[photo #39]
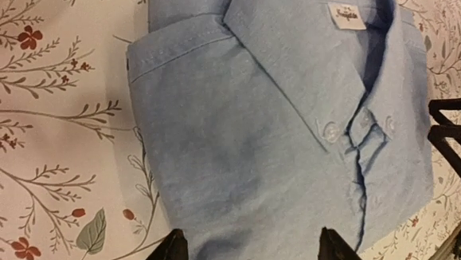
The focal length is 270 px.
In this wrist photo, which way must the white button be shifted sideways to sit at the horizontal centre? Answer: left
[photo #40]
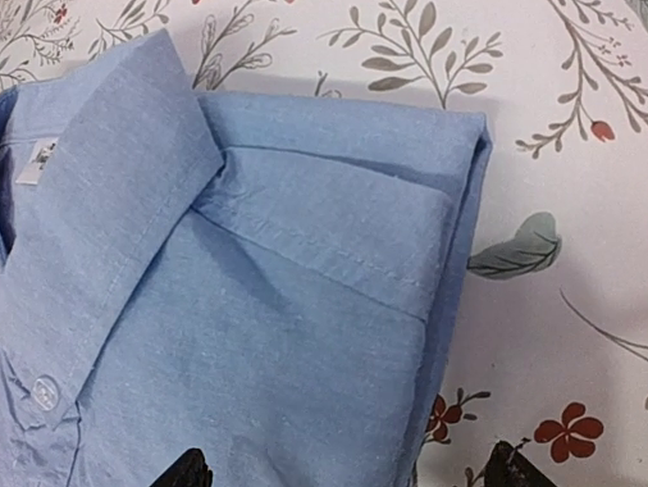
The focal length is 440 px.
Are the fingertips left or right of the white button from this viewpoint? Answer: right
